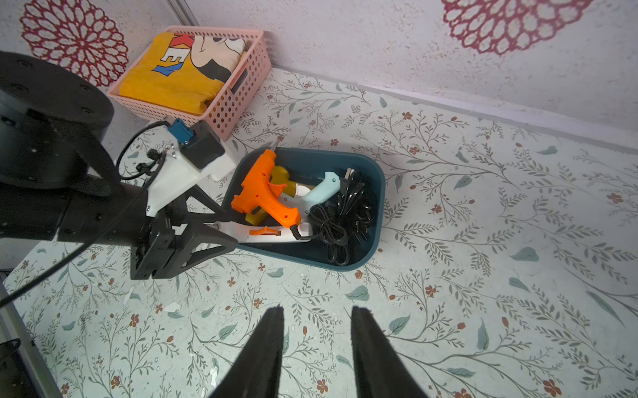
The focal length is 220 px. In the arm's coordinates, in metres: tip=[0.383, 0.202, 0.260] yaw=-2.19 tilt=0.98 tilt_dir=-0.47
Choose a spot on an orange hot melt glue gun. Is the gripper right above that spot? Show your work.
Orange hot melt glue gun: pixel (260, 194)
Where the gripper would land: (356, 324)
Error right in the image ≈ -0.119 m
Error up in the image ≈ 0.153 m
Image right, in the arm's axes = (cos(yaw), sin(yaw)) = (cos(-2.19), sin(-2.19)) = (-0.580, -0.814)
Image up, in the arm's axes = (-sin(yaw), cos(yaw)) = (0.814, -0.580)
Move = error right × image right + error up × image up = -0.119 × (-0.580, -0.814) + 0.153 × (0.814, -0.580) = (0.194, 0.008) m
New position = tip + move = (0.383, 0.202) + (0.194, 0.008) = (0.577, 0.210) m
Length of the move = √(0.194² + 0.008²) = 0.194 m
Lined up (within 0.02 m)? 0.194 ≥ 0.02, so no
